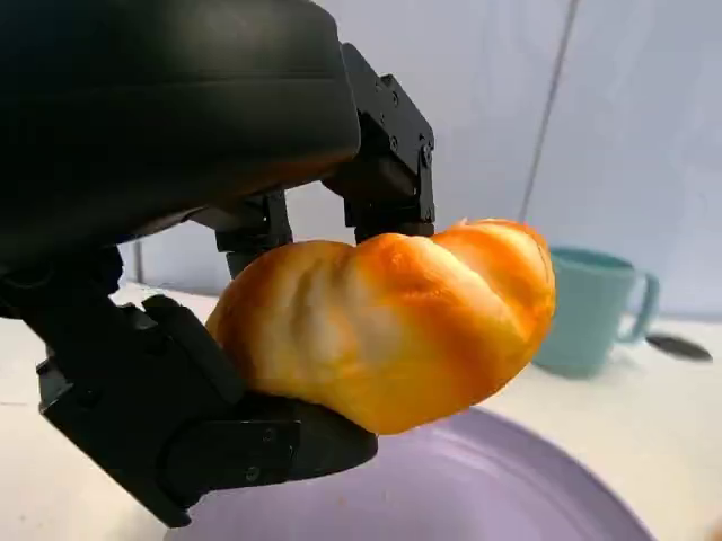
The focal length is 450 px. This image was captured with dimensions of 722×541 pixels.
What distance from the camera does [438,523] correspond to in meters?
0.196

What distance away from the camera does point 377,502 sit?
20.3cm

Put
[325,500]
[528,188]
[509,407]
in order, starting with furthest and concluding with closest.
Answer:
1. [528,188]
2. [509,407]
3. [325,500]

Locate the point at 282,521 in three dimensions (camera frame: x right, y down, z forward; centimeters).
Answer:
(-3.6, 10.7, 18.9)

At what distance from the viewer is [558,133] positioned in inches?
15.75

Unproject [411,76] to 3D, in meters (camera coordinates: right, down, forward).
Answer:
(0.037, -0.165, 0.369)

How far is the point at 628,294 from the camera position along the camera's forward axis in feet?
1.052

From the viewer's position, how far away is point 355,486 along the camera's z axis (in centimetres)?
21.0

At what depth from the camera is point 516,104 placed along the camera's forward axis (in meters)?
0.386

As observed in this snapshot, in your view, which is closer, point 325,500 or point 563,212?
point 325,500

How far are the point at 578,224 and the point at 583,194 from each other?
31 mm

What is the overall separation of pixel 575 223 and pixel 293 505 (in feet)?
1.221

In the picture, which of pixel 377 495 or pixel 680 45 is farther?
pixel 680 45

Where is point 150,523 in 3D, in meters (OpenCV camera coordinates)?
(-0.094, 0.109, 0.190)

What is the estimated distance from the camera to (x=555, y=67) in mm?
377

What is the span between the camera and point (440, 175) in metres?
0.405

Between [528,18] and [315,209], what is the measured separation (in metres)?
0.239

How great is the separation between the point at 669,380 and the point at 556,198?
18.4 centimetres

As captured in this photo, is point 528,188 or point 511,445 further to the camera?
point 528,188

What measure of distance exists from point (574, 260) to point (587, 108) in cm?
15.4

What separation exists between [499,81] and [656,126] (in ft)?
0.520

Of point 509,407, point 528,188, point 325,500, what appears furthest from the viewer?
point 528,188

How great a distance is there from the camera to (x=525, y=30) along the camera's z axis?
0.363 meters
